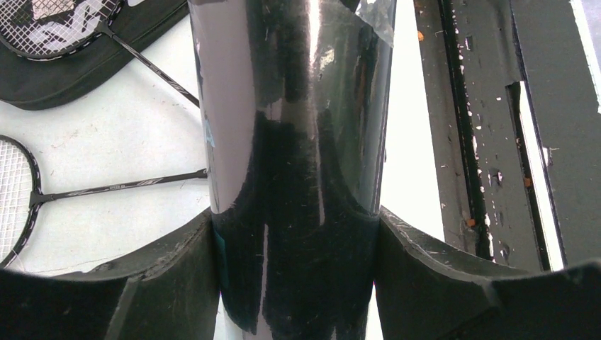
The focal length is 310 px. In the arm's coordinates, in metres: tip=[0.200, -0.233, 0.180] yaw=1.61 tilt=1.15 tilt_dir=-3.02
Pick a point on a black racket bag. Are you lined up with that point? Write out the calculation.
Black racket bag: at (42, 85)
Where the gripper would land, going straight down: (298, 207)
Error right in the picture ~ -0.361 m
Error up in the picture ~ 0.186 m
Picture right, in the arm's axes = (cos(yaw), sin(yaw)) = (cos(1.61), sin(1.61)) = (-0.039, 0.999)
Picture up, in the arm's axes = (-sin(yaw), cos(yaw)) = (-0.999, -0.039)
Move = error right * picture right + error up * picture up = -0.361 * (-0.039, 0.999) + 0.186 * (-0.999, -0.039) = (-0.172, -0.368) m
New position = tip + move = (0.200, -0.233) + (-0.172, -0.368) = (0.028, -0.601) m
Distance to move = sqrt((-0.172)**2 + (-0.368)**2) = 0.406 m
Lined up (within 0.02 m)? 0.406 >= 0.02, so no
